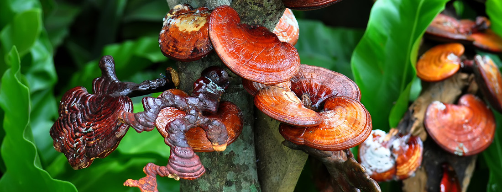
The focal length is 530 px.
By my estimate, the reishi mushroom seen at (98,115) is 60.2 cm from the camera.
A grasp on the reishi mushroom seen at (98,115) requires a jaw opening of about 8.3 cm.
Measured along its longest side, the reishi mushroom seen at (98,115) is about 15.5 cm.
A ruler laid along the shiny varnished cap seen at (333,126) would read about 10.1 cm.
The overall length of the glossy mushroom cap seen at (251,49) works out to 11.0 cm.
